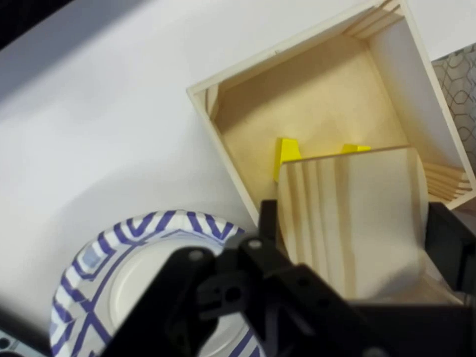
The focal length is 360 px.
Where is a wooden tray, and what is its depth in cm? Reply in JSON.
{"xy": [338, 88], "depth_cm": 25.7}
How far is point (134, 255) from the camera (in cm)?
24.7
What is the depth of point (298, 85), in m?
0.253
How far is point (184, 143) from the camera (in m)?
0.248
